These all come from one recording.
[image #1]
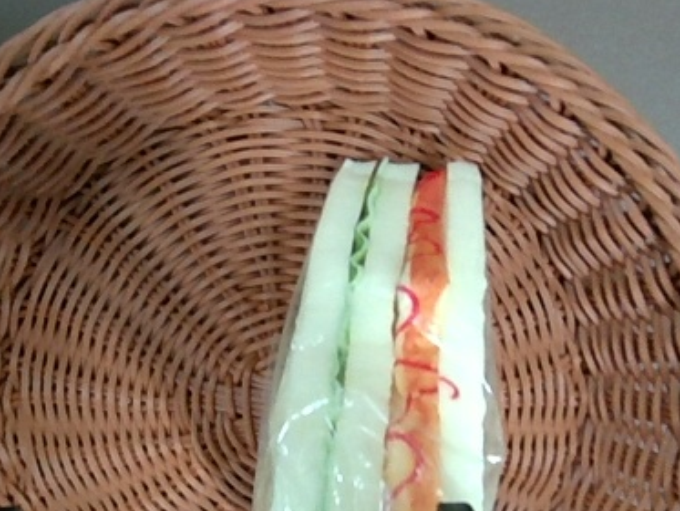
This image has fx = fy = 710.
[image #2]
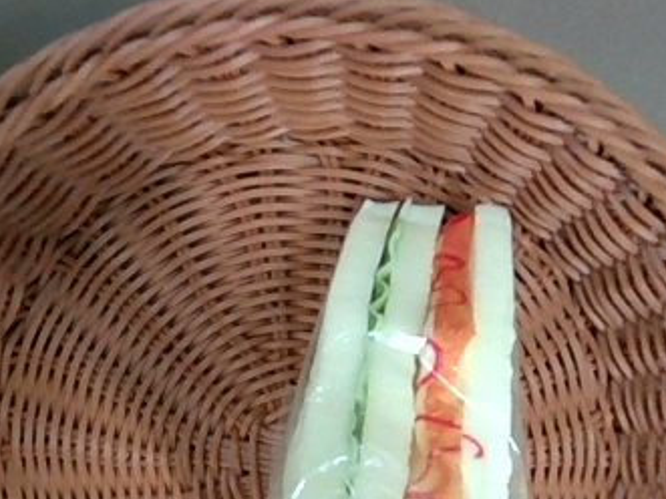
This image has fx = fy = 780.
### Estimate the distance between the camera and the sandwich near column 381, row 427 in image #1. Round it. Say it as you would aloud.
Seventeen centimetres

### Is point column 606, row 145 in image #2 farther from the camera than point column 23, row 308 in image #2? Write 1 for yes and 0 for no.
0

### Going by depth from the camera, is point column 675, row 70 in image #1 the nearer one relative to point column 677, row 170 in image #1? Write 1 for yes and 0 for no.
0

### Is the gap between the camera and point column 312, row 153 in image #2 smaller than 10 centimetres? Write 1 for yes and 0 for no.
0

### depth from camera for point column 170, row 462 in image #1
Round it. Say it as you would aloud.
Twenty-six centimetres

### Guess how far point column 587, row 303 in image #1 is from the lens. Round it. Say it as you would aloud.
Twenty-five centimetres

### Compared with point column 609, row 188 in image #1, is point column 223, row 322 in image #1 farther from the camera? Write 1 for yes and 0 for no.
1

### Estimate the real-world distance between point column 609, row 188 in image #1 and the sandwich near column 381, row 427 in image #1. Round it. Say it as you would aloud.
Eleven centimetres

